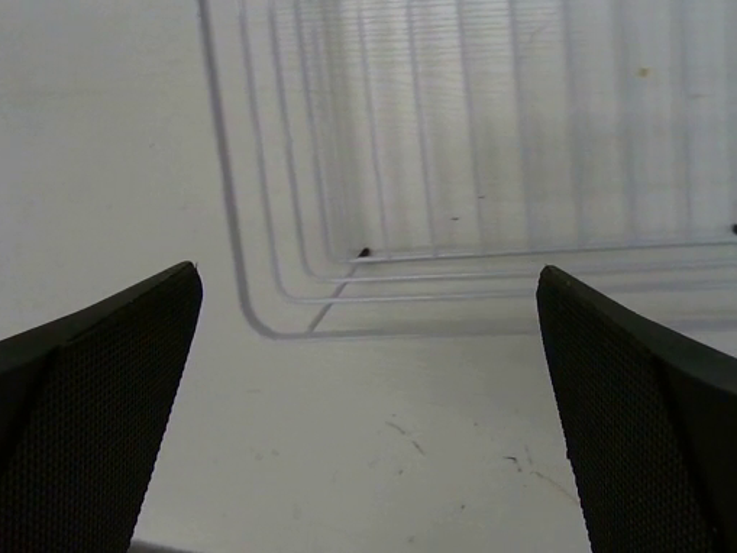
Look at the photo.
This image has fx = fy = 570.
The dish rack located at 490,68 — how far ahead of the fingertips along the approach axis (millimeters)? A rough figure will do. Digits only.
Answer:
216
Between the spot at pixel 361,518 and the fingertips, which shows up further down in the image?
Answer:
the spot at pixel 361,518
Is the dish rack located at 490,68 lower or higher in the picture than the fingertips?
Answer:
higher
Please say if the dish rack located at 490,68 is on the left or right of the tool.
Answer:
right
